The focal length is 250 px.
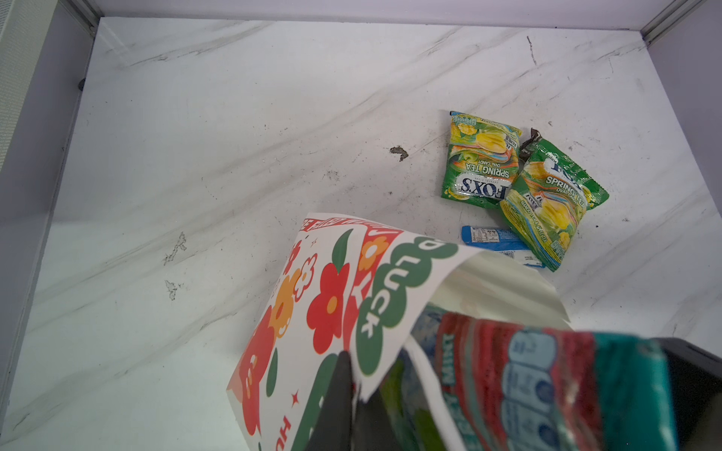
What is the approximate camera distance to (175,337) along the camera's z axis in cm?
34.0

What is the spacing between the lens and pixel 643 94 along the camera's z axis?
1.702 ft

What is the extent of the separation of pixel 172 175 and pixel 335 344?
0.419m

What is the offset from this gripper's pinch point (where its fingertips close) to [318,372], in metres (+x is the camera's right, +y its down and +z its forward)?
(-0.015, 0.009, 0.015)

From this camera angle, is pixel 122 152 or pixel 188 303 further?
pixel 122 152

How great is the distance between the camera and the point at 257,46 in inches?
18.63

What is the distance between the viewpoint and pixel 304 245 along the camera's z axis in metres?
0.190

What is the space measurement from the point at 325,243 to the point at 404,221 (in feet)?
0.871

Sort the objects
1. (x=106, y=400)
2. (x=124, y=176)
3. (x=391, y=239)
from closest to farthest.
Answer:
1. (x=391, y=239)
2. (x=106, y=400)
3. (x=124, y=176)

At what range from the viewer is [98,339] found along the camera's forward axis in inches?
13.11

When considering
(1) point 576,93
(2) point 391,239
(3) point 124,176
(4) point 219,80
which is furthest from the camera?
(1) point 576,93

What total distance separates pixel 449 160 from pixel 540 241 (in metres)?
0.176

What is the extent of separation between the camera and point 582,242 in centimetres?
42.3

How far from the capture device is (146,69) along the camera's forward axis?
1.452 ft

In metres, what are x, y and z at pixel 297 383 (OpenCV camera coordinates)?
(-0.027, 0.072, 0.121)

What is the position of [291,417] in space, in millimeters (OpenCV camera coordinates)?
(-29, 84, 116)

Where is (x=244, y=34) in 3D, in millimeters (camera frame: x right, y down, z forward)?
(-208, -329, 478)

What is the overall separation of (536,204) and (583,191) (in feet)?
0.293

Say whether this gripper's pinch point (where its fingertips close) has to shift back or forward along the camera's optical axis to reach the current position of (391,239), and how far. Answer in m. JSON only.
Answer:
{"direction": "forward", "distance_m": 0.020}

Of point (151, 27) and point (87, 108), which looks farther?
point (151, 27)

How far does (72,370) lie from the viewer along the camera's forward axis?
1.057 ft

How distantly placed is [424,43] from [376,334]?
1.896 ft

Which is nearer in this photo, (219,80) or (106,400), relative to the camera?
(106,400)

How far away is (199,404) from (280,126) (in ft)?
1.287

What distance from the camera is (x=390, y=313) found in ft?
0.271

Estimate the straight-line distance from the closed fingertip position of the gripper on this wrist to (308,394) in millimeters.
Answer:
31

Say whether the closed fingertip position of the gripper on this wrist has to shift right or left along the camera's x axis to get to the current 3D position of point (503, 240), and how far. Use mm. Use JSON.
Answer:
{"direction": "right", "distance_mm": 231}
